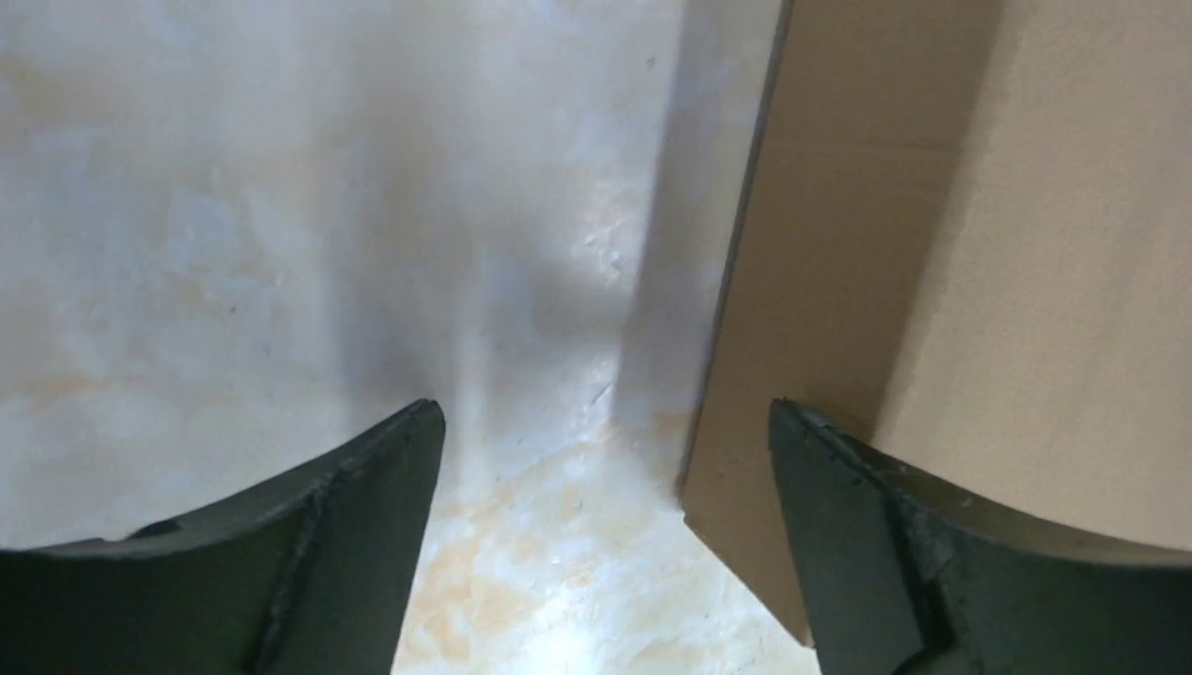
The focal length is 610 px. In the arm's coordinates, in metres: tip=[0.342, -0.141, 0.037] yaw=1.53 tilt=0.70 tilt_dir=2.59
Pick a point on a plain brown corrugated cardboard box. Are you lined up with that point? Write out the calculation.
Plain brown corrugated cardboard box: pixel (957, 287)
Spot straight below the gripper: (575, 387)
Gap right in the picture ≈ 0.061 m
Gap up in the picture ≈ 0.036 m
Picture right, in the arm's axes = (cos(yaw), sin(yaw)) = (cos(1.53), sin(1.53)) = (0.041, 0.999)
Picture up, in the arm's axes = (-sin(yaw), cos(yaw)) = (-0.999, 0.041)
Move = gap right × picture right + gap up × picture up = 0.061 × (0.041, 0.999) + 0.036 × (-0.999, 0.041) = (-0.033, 0.062) m
New position = tip + move = (0.342, -0.141) + (-0.033, 0.062) = (0.309, -0.079) m
Length of the move = √((-0.033)² + 0.062²) = 0.070 m
Lined up (within 0.02 m)? 0.070 ≥ 0.02, so no
